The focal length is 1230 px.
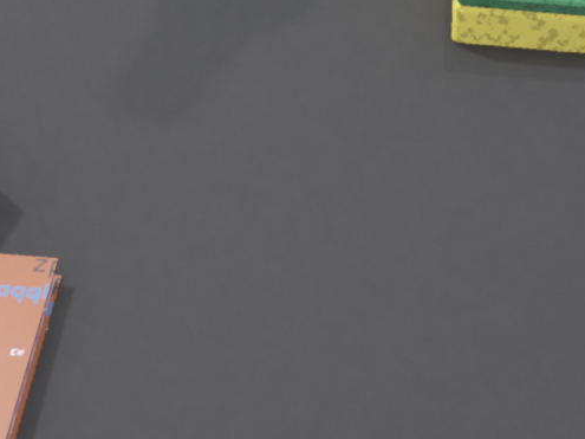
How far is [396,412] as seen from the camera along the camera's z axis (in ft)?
1.144

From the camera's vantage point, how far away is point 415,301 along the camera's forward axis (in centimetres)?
37.5

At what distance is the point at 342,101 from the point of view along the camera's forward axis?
0.433 metres

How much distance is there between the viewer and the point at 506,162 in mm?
414

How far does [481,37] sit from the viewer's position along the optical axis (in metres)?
0.449

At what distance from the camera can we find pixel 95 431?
0.344m

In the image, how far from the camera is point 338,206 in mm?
400

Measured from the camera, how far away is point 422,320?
0.370 metres

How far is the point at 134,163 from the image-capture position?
41.2cm
